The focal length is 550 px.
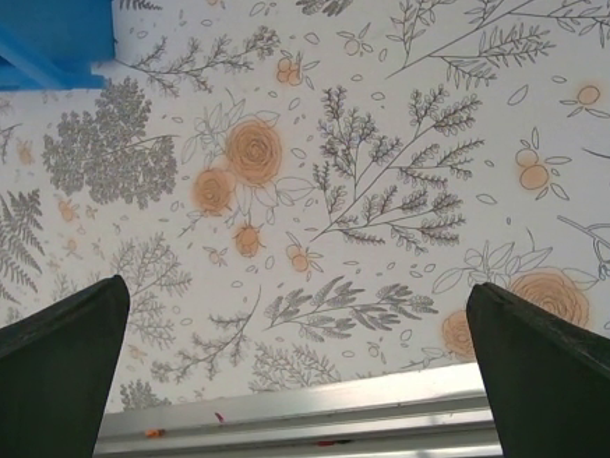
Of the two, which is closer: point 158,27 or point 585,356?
point 585,356

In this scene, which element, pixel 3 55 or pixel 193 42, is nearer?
pixel 3 55

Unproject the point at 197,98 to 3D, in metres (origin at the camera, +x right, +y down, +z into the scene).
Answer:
(-0.067, -0.081, 0.338)

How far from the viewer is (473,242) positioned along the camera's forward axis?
27.9cm

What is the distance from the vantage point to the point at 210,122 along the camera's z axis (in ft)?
1.107

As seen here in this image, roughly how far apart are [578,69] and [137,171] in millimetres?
273

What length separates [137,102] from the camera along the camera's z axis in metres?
0.361

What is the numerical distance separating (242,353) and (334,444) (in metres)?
0.083

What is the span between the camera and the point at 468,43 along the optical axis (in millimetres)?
259

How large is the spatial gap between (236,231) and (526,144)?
177 millimetres

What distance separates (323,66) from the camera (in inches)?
11.63

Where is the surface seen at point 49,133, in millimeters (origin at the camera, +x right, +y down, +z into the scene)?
(-191, -72, 407)

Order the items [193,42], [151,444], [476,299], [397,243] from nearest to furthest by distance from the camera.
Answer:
[476,299]
[397,243]
[193,42]
[151,444]

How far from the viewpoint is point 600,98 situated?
23.9 cm

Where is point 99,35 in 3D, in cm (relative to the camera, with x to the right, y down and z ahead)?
(-13.0, -12.2, 34.3)

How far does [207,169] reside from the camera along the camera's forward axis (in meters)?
0.347

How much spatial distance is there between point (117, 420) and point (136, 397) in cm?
3.6

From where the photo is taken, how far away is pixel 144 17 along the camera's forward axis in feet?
1.125

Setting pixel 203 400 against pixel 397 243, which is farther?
pixel 203 400

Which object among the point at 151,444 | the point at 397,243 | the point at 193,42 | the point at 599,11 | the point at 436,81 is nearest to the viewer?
the point at 599,11

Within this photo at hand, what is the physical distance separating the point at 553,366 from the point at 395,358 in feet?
0.718

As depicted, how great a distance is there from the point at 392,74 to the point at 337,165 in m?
0.057

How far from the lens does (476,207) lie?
0.901 ft
